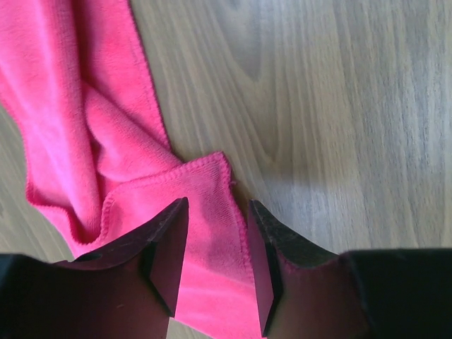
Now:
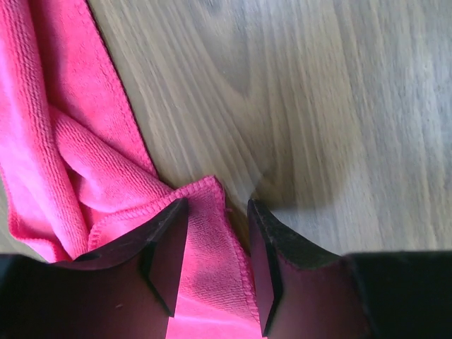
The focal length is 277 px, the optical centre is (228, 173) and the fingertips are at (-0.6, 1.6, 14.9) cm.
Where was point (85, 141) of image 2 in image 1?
[110, 113]
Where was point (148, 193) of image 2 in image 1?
[161, 164]
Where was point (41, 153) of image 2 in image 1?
[71, 120]
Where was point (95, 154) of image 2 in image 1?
[118, 125]
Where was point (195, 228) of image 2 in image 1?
[201, 199]
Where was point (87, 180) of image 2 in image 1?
[107, 149]
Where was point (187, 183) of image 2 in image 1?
[197, 156]
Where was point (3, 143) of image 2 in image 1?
[37, 108]
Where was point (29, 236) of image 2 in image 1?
[44, 204]
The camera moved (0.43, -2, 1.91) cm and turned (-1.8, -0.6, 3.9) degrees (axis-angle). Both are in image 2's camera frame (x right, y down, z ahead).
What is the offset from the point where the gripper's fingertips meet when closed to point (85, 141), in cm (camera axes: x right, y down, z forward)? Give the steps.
Match in image 1: (110, 113)
Lens distortion: small
Corrected for the turn = (110, 113) rotated by (1.8, 0.6, -3.9) degrees = (109, 112)
Shift in y = 112 - 141 = -29 px
Pixels from centre = 112 - 173 = -61 px
Depth = (focal length · move down - pixels from centre · move ahead) / shift = (277 · (-2) - (-61) · 1.91) / (-29) = (-554 - (-116.51)) / (-29) = -437.49 / (-29) = 15.1 cm
Right of the camera = (x - centre x) · depth / focal length = (85 - 228) · 15.1 / 277 = -7.8 cm
Down from the camera = (y - centre y) · depth / focal length = (141 - 173) · 15.1 / 277 = -1.7 cm
From the fingertips = (right, down, depth) - fingertips = (-7.8, -1.7, 15.1) - (-0.6, 1.6, 14.9) = (-7.2, -3.3, 0.2) cm
Would the fingertips close on that exact spot? no
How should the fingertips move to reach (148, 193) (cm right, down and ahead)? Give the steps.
Match in image 1: (161, 164)
Lens distortion: small
Corrected for the turn = (161, 164) rotated by (1.8, 0.6, -3.9) degrees = (163, 160)
Shift in y = 160 - 193 = -33 px
Pixels from centre = 160 - 173 = -13 px
Depth = (focal length · move down - pixels from centre · move ahead) / shift = (277 · (-2) - (-13) · 1.91) / (-33) = (-554 - (-24.83)) / (-33) = -529.17 / (-33) = 16.0 cm
Right of the camera = (x - centre x) · depth / focal length = (148 - 228) · 16.0 / 277 = -4.6 cm
Down from the camera = (y - centre y) · depth / focal length = (193 - 173) · 16.0 / 277 = 1.2 cm
From the fingertips = (right, down, depth) - fingertips = (-4.6, 1.2, 16.0) - (-0.6, 1.6, 14.9) = (-4.0, -0.4, 1.1) cm
Would the fingertips close on that exact spot? maybe
